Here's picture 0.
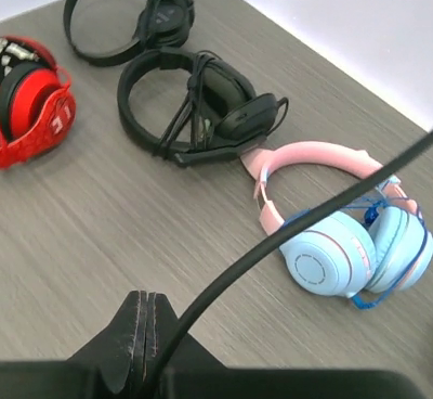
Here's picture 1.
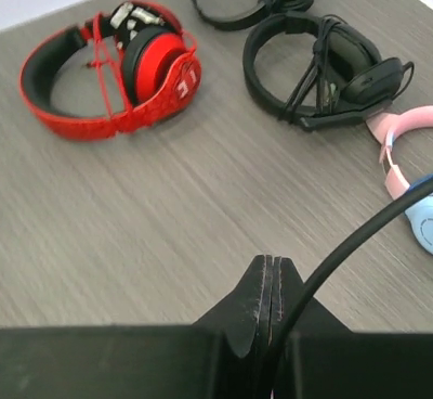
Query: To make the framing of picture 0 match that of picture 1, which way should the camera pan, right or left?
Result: left
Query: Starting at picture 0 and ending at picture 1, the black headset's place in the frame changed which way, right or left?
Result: right
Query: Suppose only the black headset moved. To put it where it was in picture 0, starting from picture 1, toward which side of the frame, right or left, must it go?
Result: left
